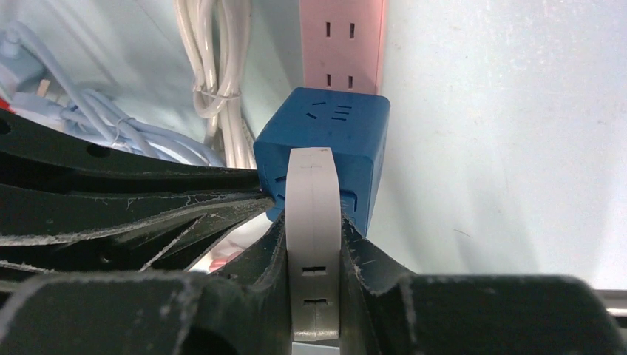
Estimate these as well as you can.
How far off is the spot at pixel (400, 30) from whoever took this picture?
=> 181 millimeters.
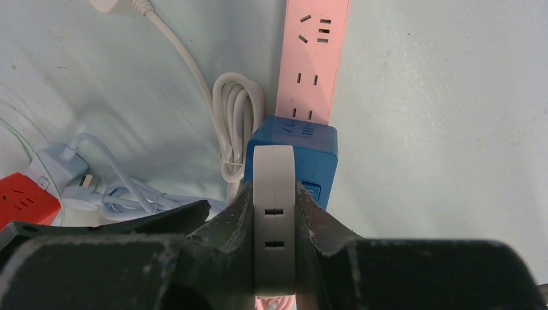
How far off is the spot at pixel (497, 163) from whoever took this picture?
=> 242 millimeters.
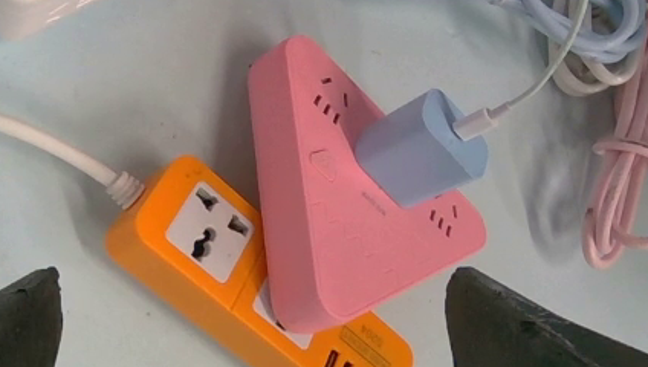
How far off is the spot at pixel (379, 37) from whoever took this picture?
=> 368 millimeters.
